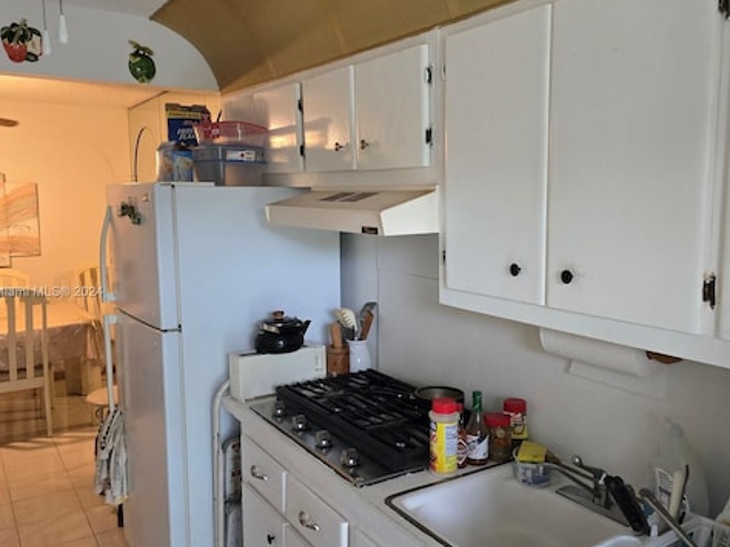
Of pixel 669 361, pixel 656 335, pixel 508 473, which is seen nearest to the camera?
pixel 656 335

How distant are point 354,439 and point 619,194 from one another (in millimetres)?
1095

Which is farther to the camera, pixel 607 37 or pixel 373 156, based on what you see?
pixel 373 156

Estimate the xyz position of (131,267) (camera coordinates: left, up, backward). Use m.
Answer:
(0.94, 0.02, -2.76)

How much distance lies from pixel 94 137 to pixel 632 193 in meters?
5.15

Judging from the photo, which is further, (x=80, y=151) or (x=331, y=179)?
(x=80, y=151)

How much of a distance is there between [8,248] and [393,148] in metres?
4.44

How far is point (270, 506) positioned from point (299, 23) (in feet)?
5.51

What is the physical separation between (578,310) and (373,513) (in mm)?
726

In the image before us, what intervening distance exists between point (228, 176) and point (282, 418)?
1057 mm

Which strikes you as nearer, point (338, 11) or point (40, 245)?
point (338, 11)

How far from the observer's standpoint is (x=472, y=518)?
1.81 m

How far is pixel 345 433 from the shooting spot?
80.3 inches

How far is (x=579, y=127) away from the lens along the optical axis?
4.46 feet

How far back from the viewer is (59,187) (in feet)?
18.0

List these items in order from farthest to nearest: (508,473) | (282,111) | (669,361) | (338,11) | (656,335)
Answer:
(282,111) > (338,11) > (508,473) > (669,361) > (656,335)

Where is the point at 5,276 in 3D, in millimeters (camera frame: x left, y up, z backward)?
(2731, -27, -5249)

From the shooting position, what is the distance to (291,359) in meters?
2.59

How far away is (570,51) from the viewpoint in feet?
4.49

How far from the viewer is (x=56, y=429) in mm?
4774

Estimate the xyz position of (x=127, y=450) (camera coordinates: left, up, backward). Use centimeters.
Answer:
(105, -79, -301)

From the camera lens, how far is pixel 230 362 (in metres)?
2.58

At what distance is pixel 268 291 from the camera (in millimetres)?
2694
